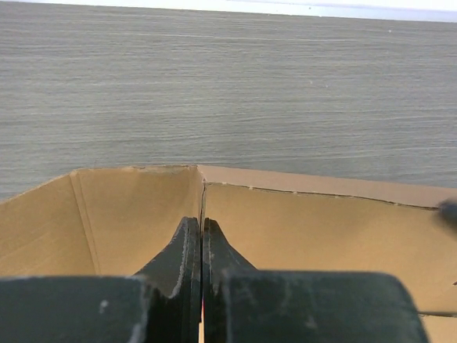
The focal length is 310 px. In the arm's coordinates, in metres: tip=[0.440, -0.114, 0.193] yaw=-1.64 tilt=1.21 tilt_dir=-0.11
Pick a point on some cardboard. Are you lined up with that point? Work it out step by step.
Cardboard: pixel (101, 221)
Where the gripper would land if lowered vertically: (182, 262)
Gap right in the picture ≈ -0.058 m
Gap up in the picture ≈ 0.013 m
Picture right, in the arm's axes = (cos(yaw), sin(yaw)) = (cos(-1.64), sin(-1.64)) = (-0.069, -0.998)
Picture up, in the arm's axes = (-sin(yaw), cos(yaw)) = (0.998, -0.069)
Move = gap right × picture right + gap up × picture up = -0.058 × (-0.069, -0.998) + 0.013 × (0.998, -0.069) = (0.017, 0.057) m
New position = tip + move = (0.440, -0.114) + (0.017, 0.057) = (0.457, -0.057) m
Distance to move = √(0.017² + 0.057²) = 0.059 m
Lined up (within 0.02 m)? 0.059 ≥ 0.02, so no
